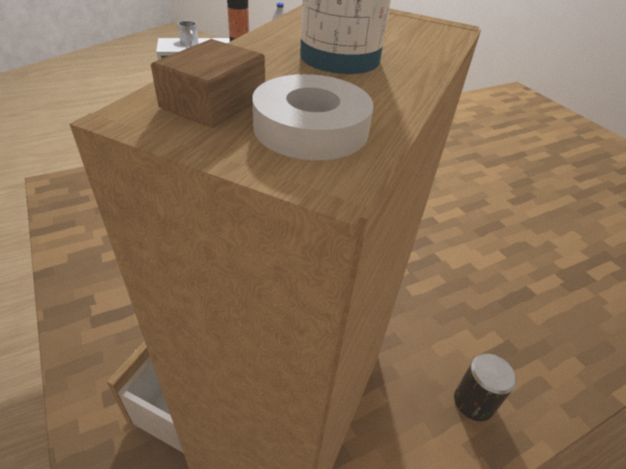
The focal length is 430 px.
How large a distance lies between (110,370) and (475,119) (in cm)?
145.5

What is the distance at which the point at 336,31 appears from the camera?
12.24 inches

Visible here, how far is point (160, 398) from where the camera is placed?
743mm

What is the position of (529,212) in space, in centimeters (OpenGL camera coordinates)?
(61.5, 6.3, -123.0)

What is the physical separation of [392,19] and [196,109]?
0.912ft

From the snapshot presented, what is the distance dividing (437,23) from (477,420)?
65.4cm

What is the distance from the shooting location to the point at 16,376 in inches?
54.98

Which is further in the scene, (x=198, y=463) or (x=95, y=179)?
(x=198, y=463)

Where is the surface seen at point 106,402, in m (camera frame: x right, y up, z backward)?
(-0.359, -0.291, -0.751)

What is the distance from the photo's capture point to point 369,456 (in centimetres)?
71.5

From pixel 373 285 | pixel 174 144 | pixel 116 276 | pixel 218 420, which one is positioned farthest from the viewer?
pixel 116 276

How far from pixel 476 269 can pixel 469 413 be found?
15.33 inches

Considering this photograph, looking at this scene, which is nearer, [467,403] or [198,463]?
[198,463]

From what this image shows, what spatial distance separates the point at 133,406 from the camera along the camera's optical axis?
646mm

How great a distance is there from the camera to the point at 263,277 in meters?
0.26

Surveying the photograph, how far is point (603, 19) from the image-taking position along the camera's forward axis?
7.310ft

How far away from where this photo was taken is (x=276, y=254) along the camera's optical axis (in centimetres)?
24.0
